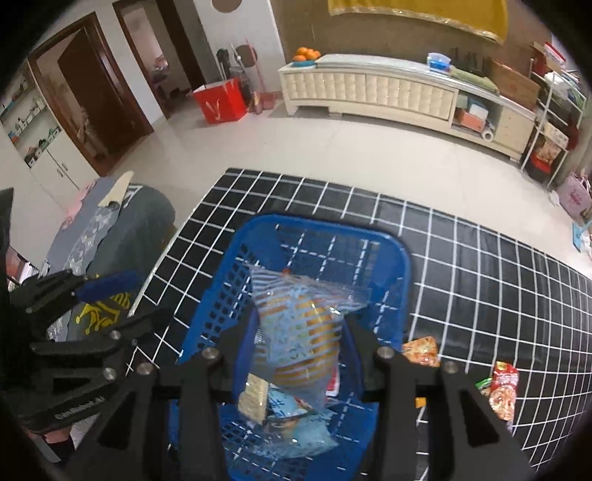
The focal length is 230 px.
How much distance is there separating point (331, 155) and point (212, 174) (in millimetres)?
713

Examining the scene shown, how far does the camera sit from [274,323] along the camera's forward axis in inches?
4.42

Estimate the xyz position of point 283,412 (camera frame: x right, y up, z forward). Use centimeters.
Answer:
(-1.5, -18.4, 21.1)

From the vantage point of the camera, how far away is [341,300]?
0.360 ft

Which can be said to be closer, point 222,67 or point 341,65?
point 341,65

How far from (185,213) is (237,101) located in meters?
1.08

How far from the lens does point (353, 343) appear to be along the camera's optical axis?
0.283 feet

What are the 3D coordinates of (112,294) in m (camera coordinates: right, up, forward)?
(-0.148, -0.034, 0.135)

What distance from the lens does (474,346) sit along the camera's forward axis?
0.752 ft

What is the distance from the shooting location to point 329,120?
1345 mm

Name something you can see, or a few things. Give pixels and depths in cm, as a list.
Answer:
- blue plastic basket (392, 244): 19.7 cm
- mat (480, 281): 27.4 cm

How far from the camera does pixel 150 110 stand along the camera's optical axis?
76.89 inches

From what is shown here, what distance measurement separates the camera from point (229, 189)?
0.47 metres

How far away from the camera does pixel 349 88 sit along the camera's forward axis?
1.13 meters

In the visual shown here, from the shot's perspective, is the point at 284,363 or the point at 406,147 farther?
the point at 406,147

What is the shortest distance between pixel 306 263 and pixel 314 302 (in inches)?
9.32

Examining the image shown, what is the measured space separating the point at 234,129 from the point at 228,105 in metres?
0.23

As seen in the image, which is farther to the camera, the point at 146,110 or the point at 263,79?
the point at 146,110
